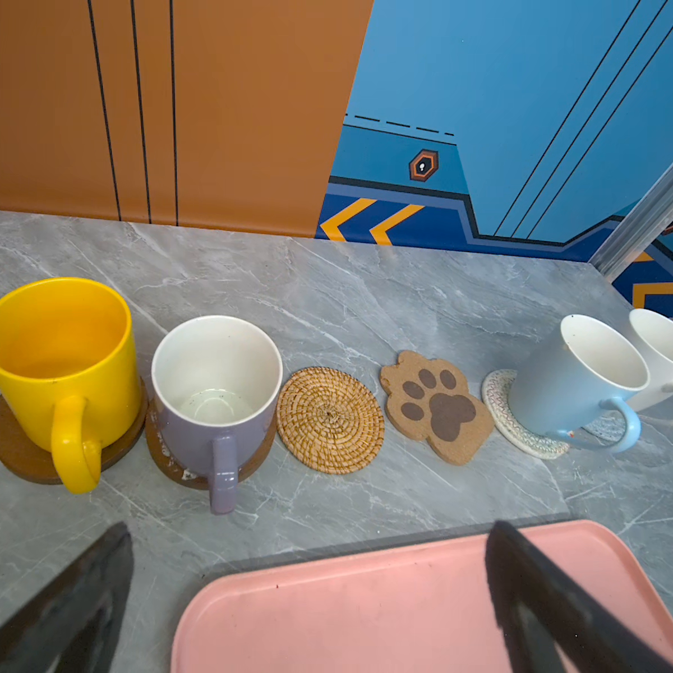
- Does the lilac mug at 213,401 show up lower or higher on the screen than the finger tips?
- Higher.
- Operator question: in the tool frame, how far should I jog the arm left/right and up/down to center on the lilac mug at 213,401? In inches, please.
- 3.2 inches left, 4.3 inches down.
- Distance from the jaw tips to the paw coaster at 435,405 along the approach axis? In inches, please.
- About 10.2 inches.
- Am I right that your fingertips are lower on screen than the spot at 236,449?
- Yes.
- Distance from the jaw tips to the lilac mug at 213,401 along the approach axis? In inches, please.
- About 8.1 inches.
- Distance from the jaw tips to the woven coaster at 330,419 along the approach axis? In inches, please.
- About 8.8 inches.
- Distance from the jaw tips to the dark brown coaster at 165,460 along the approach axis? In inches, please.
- About 6.3 inches.
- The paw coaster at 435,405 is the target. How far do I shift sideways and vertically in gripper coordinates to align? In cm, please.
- 13.5 centimeters right, 15.6 centimeters down.
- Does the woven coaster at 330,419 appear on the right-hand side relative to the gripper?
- Yes.
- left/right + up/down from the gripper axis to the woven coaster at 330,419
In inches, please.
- 0.9 inches right, 5.7 inches down.
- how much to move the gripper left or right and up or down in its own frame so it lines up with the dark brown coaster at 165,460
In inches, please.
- 4.3 inches left, 5.0 inches down.
